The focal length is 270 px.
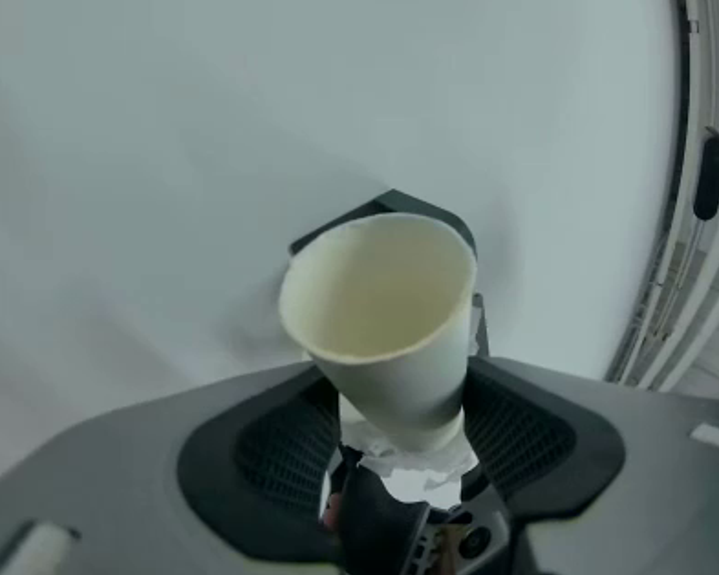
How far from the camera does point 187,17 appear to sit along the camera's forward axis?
4.67 inches

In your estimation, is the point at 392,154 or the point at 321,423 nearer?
the point at 321,423

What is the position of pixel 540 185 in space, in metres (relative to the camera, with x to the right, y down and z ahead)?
(0.266, -0.143, 0.333)

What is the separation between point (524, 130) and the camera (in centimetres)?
27.1

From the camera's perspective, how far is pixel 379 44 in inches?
6.76

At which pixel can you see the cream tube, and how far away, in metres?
(383,312), 0.091 metres

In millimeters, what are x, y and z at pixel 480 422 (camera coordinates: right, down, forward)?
(39, 47, 86)

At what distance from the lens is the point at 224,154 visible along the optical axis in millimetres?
177

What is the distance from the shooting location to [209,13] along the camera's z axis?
122 millimetres

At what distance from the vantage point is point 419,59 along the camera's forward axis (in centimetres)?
18.8

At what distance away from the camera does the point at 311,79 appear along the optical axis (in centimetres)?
17.1

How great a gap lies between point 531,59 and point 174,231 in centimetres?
42.3

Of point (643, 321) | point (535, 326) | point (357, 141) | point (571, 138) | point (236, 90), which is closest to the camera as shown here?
point (236, 90)

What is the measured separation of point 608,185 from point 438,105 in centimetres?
55.4

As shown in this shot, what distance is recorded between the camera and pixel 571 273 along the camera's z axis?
520mm

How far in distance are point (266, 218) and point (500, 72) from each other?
11.43 inches

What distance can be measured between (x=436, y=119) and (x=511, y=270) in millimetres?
268

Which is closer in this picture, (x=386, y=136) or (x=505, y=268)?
(x=386, y=136)
